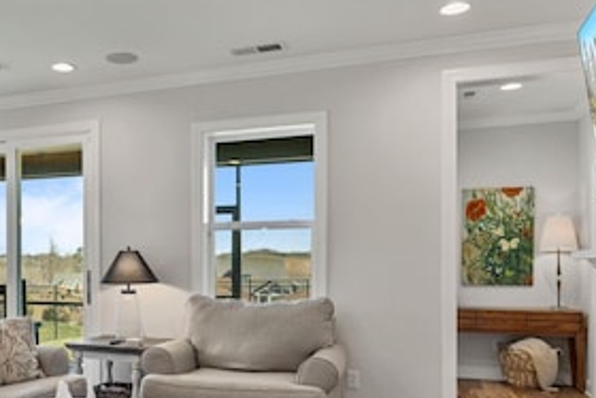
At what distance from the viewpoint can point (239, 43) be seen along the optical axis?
448 cm

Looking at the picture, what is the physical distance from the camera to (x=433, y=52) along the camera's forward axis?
468cm

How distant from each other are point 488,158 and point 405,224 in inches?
105

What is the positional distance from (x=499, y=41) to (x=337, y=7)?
119cm

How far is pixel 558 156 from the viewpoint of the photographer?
6.88 meters

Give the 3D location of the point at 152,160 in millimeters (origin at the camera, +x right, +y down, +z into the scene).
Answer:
(-1167, -302, 4981)

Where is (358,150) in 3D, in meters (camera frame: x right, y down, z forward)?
(0.37, -0.32, 4.74)

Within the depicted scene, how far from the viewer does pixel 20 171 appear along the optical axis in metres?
5.38

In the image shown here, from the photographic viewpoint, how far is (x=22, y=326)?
3.60 metres

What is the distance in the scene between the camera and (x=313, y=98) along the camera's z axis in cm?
483

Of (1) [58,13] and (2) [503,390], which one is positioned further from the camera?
(2) [503,390]

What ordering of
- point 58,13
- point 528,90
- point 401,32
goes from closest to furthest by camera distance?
point 58,13
point 401,32
point 528,90

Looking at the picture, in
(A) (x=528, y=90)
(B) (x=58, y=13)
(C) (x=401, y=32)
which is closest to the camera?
(B) (x=58, y=13)

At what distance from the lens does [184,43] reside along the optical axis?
14.4 ft

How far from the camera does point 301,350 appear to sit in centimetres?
414

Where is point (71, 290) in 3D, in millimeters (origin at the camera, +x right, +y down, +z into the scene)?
(-1966, 784, 5198)

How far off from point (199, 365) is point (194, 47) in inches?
85.8

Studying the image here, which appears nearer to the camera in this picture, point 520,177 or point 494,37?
point 494,37

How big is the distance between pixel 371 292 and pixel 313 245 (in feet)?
1.72

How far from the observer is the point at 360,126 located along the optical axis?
475 cm

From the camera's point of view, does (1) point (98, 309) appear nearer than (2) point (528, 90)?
Yes

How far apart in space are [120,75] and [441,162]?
2440 mm

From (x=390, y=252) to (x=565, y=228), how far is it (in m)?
2.62
